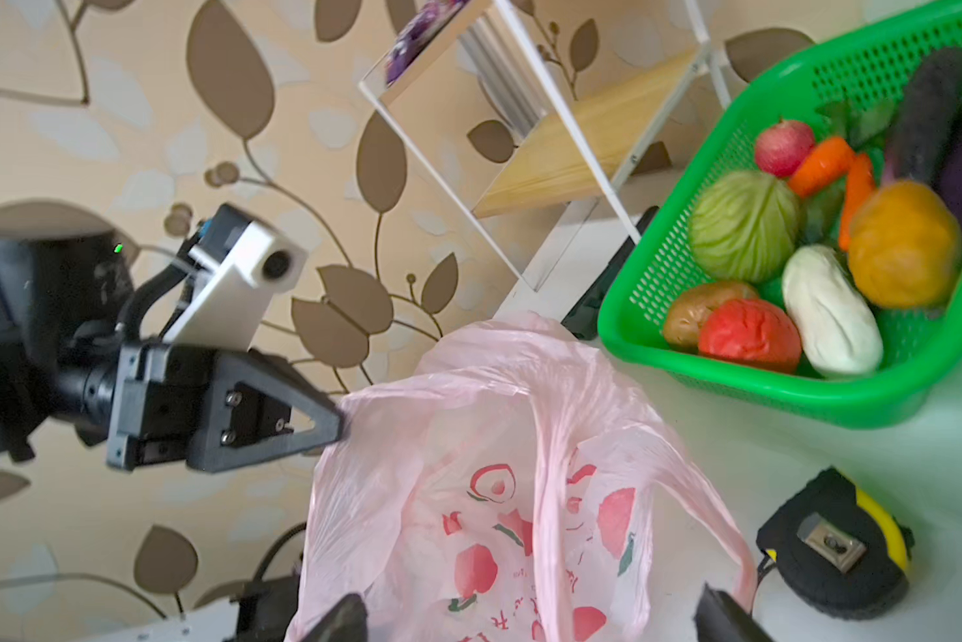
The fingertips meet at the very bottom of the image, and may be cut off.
Distance between end-effector fingertips and the tape measure?
(A) 0.47m
(B) 0.25m

(B) 0.25m

